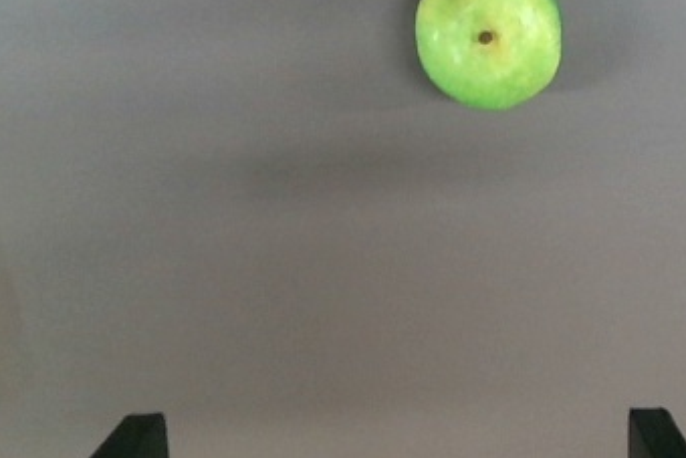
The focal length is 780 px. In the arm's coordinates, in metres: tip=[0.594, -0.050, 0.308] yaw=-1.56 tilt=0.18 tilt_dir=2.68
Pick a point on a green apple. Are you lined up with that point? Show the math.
Green apple: pixel (489, 21)
Where the gripper would land: (471, 96)
Error right in the picture ≈ 0.012 m
Error up in the picture ≈ 0.052 m
Picture right, in the arm's axes = (cos(yaw), sin(yaw)) = (cos(-1.56), sin(-1.56)) = (0.011, -1.000)
Picture up, in the arm's axes = (-sin(yaw), cos(yaw)) = (1.000, 0.011)
Move = error right × picture right + error up × picture up = 0.012 × (0.011, -1.000) + 0.052 × (1.000, 0.011) = (0.052, -0.011) m
Goal = tip + move = (0.594, -0.050) + (0.052, -0.011) = (0.646, -0.061) m
Distance to move = √(0.052² + (-0.011)²) = 0.053 m
Lined up (within 0.02 m)? 0.053 ≥ 0.02, so no
